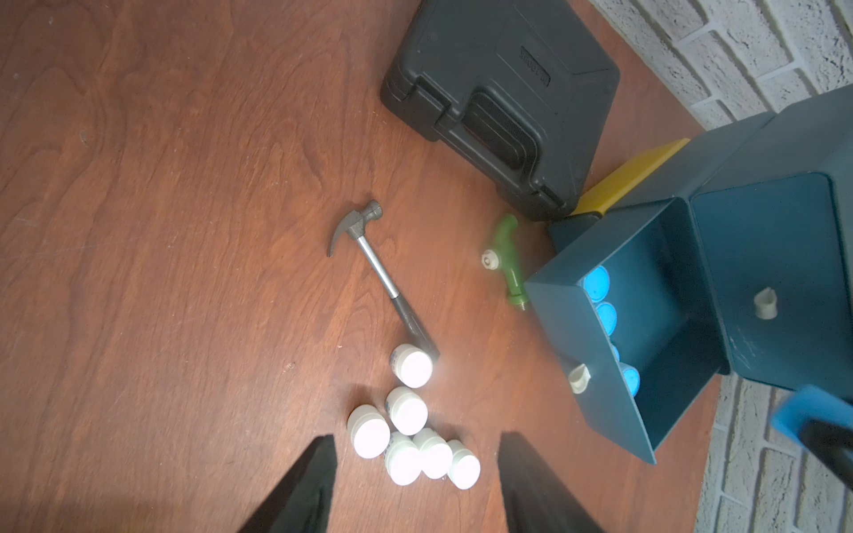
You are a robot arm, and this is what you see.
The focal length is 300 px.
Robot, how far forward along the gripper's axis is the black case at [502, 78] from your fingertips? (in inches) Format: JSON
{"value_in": 10.5}
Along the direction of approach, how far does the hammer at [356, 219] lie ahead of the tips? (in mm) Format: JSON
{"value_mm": 209}
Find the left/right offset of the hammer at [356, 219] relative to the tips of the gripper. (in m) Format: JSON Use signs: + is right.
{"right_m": -0.060}
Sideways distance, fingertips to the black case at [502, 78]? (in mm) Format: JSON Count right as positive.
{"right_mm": 77}
